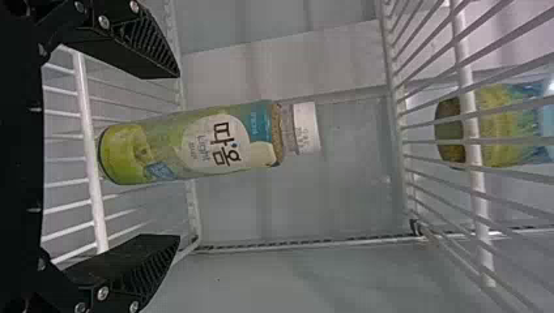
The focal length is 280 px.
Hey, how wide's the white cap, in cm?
1.5 centimeters
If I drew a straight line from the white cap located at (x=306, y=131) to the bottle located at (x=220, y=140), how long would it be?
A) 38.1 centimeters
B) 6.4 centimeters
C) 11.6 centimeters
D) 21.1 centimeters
B)
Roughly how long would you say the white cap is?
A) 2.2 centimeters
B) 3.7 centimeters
B)
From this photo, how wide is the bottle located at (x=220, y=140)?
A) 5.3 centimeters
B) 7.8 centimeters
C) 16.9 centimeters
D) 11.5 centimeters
A)
